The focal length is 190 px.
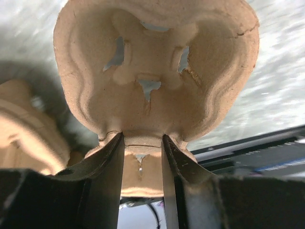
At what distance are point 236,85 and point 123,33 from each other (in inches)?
3.08

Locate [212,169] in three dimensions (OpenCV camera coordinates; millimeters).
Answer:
(100, 90, 306)

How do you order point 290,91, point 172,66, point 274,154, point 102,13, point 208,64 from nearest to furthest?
point 102,13 < point 208,64 < point 172,66 < point 290,91 < point 274,154

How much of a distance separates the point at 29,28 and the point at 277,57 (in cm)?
22.0

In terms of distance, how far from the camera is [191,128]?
0.14 m

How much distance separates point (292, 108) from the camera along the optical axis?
24.0 cm

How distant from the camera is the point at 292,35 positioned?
0.17 metres

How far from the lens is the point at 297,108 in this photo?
0.792 feet

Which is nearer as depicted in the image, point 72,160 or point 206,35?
point 206,35

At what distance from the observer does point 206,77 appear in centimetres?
11.6

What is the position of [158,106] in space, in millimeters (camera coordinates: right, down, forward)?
(5, -8, 149)

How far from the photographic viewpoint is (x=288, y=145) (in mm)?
299

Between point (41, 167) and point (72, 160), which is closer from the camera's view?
point (41, 167)

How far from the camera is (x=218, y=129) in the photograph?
0.814ft

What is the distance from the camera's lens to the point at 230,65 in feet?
0.33

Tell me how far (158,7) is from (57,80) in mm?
125

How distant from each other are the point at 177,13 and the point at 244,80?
52 mm
